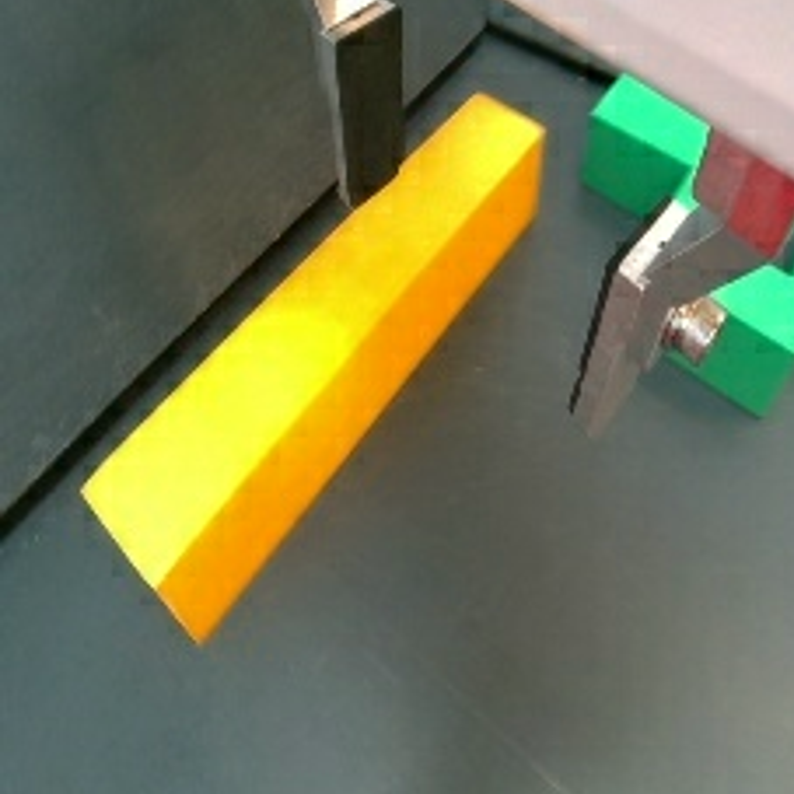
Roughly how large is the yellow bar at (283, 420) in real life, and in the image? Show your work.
True span ≈ 19.8 cm
Edges: (135, 569), (540, 163)
Apparent span = √((540 - 135)² + (569 - 163)²) = 573 px
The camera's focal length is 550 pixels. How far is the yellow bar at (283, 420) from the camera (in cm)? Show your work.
Distance = focal length · true span / apparent span = 550 · 19.8 / 573 = 19.0 cm
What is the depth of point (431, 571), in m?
0.18
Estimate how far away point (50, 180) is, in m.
0.20
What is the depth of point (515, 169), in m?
0.23
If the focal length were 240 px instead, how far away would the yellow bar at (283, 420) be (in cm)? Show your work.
Distance = focal length · true span / apparent span = 240 · 19.8 / 573 = 8.3 cm
